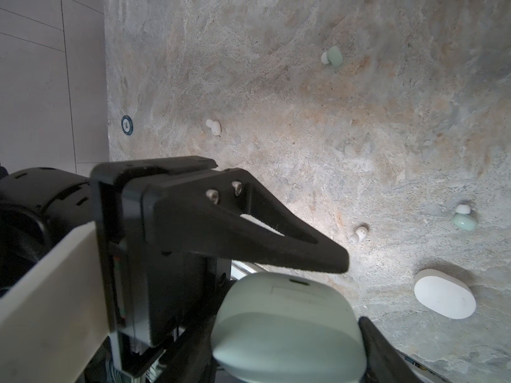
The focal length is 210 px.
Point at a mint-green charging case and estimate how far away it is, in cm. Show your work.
Location: (286, 318)
Edge pixels: (213, 327), (359, 327)
Span in the image = 359 - 213 = 146 px
Physical span ~ 5.4 cm
Distance from the camera = focal length * physical span / span in the image = 210 * 5.4 / 146 = 7.8 cm
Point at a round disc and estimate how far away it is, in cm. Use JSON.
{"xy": [127, 125], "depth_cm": 49.0}
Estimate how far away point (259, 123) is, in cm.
33.7
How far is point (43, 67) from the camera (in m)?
0.457
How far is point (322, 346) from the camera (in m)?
0.074
